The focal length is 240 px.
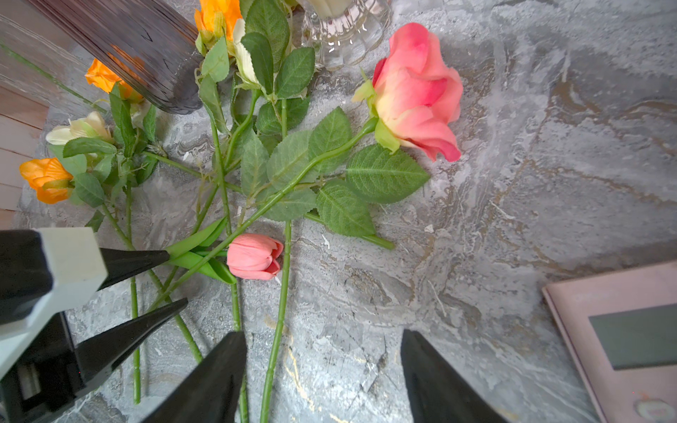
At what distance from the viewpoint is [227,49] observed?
229 mm

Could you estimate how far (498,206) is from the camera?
6.28 inches

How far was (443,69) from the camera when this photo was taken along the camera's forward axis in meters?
0.139

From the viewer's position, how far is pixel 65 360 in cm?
15.1

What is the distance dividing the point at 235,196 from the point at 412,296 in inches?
7.67

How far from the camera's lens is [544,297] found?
14.0cm

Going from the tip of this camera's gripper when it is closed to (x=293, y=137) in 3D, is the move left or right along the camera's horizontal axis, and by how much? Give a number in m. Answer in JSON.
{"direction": "left", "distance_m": 0.027}

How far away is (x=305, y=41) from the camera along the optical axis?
236 mm

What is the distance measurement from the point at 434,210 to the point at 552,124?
9.0 centimetres

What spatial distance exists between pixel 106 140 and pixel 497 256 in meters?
0.497

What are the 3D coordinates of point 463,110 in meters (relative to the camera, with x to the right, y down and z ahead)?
(0.107, -0.070, 0.181)

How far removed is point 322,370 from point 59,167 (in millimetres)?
470

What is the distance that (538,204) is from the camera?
0.495 feet

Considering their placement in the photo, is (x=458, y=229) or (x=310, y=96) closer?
(x=458, y=229)

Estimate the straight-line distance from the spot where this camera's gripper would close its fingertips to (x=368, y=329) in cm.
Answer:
9.2

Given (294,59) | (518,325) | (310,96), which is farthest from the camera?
(310,96)

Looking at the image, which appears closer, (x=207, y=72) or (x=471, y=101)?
(x=471, y=101)

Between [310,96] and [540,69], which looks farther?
[310,96]

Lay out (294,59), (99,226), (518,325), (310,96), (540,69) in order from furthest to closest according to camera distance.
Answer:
(99,226), (310,96), (294,59), (540,69), (518,325)

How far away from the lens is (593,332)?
0.120 metres

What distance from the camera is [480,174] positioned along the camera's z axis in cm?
16.8

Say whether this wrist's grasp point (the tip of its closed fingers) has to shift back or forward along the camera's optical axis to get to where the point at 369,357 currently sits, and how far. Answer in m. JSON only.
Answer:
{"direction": "forward", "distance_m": 0.076}

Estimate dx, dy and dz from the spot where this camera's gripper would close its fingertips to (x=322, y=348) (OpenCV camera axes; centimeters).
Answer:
(-0.3, 5.2, 9.0)

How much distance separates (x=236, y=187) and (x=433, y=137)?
182 millimetres

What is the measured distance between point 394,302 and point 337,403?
0.080 metres

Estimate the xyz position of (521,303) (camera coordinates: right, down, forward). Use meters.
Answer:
(0.120, 0.054, 0.144)

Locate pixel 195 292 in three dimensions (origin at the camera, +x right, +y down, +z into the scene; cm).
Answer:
(-13.6, 8.2, 24.8)
